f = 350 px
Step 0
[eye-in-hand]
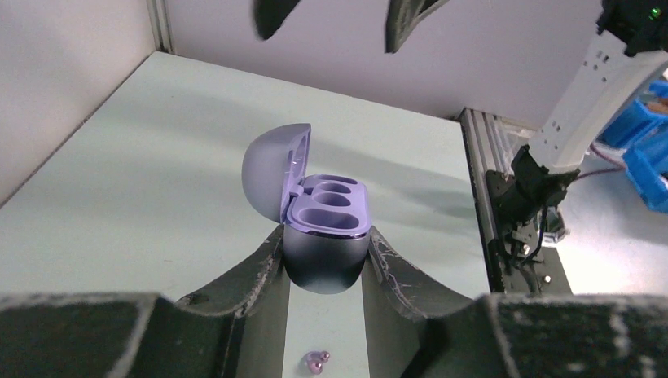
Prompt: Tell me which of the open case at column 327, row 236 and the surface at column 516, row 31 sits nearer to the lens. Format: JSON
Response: {"answer": "open case at column 327, row 236"}

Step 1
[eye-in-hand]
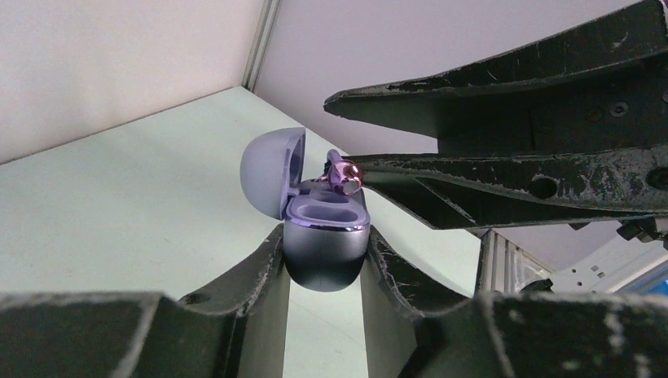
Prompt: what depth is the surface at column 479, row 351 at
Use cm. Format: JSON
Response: {"answer_cm": 3.1}

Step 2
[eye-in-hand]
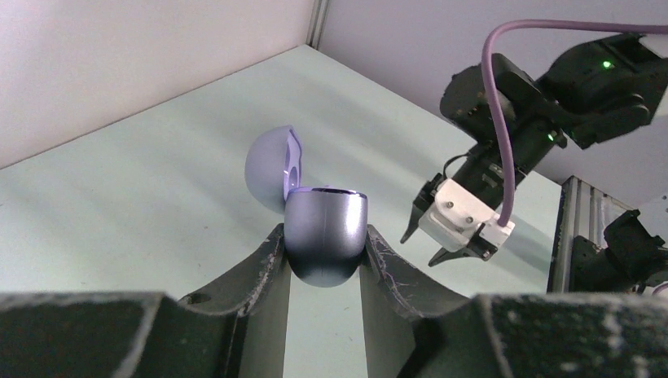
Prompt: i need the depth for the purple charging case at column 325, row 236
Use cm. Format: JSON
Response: {"answer_cm": 10.8}

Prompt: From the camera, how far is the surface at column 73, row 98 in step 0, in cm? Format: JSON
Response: {"answer_cm": 56.9}

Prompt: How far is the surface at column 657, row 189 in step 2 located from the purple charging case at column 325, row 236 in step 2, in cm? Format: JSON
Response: {"answer_cm": 92.5}

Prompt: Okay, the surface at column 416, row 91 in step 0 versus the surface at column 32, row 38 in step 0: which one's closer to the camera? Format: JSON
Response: {"answer": "surface at column 32, row 38 in step 0"}

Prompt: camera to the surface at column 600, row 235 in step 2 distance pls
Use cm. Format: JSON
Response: {"answer_cm": 67.5}

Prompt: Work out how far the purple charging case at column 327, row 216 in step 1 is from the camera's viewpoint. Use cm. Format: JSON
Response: {"answer_cm": 11.5}

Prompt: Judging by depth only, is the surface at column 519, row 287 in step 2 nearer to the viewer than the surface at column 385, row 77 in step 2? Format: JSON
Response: {"answer": true}

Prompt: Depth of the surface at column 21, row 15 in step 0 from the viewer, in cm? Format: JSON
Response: {"answer_cm": 45.1}

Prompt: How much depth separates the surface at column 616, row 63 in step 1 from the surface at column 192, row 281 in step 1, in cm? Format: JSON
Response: {"answer_cm": 33.7}

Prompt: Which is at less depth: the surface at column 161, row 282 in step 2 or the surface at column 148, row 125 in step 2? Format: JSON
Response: {"answer": "surface at column 161, row 282 in step 2"}

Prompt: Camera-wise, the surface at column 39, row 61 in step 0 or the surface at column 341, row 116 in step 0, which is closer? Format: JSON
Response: {"answer": "surface at column 39, row 61 in step 0"}

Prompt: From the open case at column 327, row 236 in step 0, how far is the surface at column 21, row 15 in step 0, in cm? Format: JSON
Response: {"answer_cm": 58.2}

